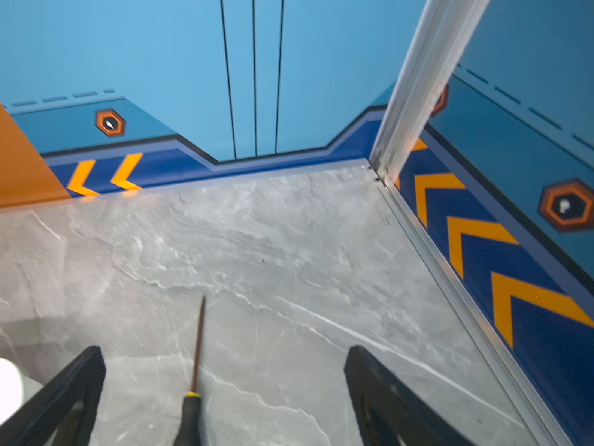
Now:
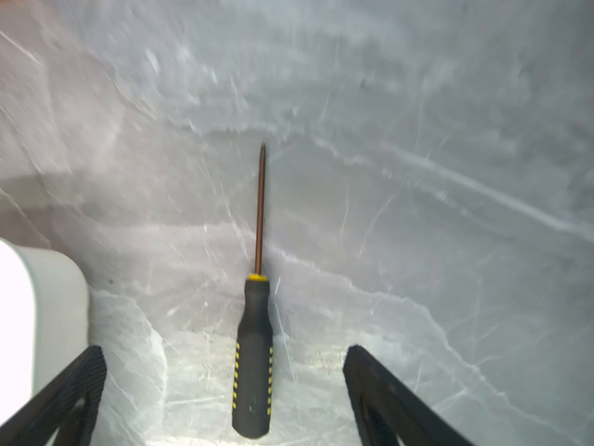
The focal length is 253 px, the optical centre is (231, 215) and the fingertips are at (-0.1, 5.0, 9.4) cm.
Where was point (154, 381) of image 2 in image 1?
out of view
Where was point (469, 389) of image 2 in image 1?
out of view
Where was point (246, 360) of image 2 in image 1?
out of view
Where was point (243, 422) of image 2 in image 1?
out of view
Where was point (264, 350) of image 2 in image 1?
out of view
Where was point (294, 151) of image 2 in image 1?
[223, 300]
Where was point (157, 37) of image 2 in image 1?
[144, 230]
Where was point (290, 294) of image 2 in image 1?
[218, 411]
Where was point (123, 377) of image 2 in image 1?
out of view
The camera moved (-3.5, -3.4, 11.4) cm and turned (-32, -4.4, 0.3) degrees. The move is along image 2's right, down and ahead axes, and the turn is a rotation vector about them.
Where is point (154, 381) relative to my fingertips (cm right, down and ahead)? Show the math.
In image 1: out of view, so can't triangulate
Depth by eye ≈ 19.7 cm
Right of the camera ≈ -6.0 cm
Down from the camera ≈ 12.1 cm
From the fingertips = (right, down, depth) - fingertips = (-6.0, 12.1, 19.7) - (-0.1, 5.0, 9.4) = (-5.9, 7.1, 10.3) cm
Between the fingers? no
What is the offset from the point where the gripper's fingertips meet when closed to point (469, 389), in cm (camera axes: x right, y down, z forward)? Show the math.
In image 1: out of view, so can't triangulate
Depth by eye ≈ 16.1 cm
Right of the camera ≈ 15.3 cm
Down from the camera ≈ 10.4 cm
From the fingertips = (right, down, depth) - fingertips = (15.3, 10.4, 16.1) - (-0.1, 5.0, 9.4) = (15.4, 5.4, 6.7) cm
Between the fingers? no
